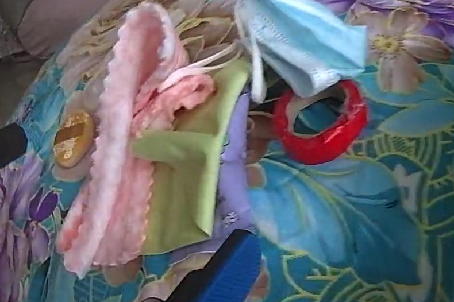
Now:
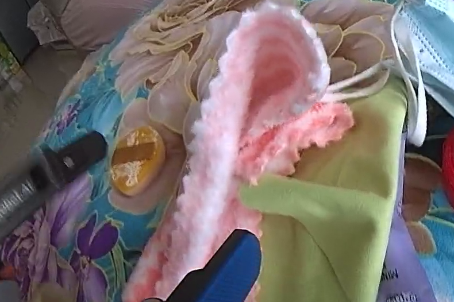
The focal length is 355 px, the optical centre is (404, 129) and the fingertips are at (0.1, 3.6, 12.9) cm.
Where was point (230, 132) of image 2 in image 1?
[125, 100]
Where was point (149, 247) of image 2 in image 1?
[76, 200]
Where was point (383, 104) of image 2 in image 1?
[231, 71]
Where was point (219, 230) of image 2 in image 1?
[121, 178]
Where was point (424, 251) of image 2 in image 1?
[256, 185]
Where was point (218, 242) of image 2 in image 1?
[121, 187]
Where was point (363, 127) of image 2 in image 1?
[218, 91]
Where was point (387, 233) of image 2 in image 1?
[216, 164]
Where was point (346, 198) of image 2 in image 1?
[192, 140]
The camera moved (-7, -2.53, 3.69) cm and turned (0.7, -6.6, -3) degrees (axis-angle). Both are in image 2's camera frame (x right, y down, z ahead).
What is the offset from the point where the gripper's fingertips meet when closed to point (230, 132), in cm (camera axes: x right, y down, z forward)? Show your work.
Same point in image 1: (125, 100)
Lens distortion: too large to triangulate
Estimated depth ≈ 14.8 cm
Right of the camera ≈ -7.9 cm
Down from the camera ≈ 0.1 cm
Offset = (right, down, depth) - fingertips = (-7.9, 0.1, 14.8) - (0.1, 3.6, 12.9) = (-8.0, -3.5, 1.9) cm
Between the fingers? no
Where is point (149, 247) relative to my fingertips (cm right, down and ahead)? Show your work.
Same point in image 1: (76, 200)
Lens distortion: too large to triangulate
Estimated depth ≈ 15.3 cm
Right of the camera ≈ -14.4 cm
Down from the camera ≈ 6.6 cm
Offset = (right, down, depth) - fingertips = (-14.4, 6.6, 15.3) - (0.1, 3.6, 12.9) = (-14.5, 3.0, 2.4) cm
Between the fingers? no
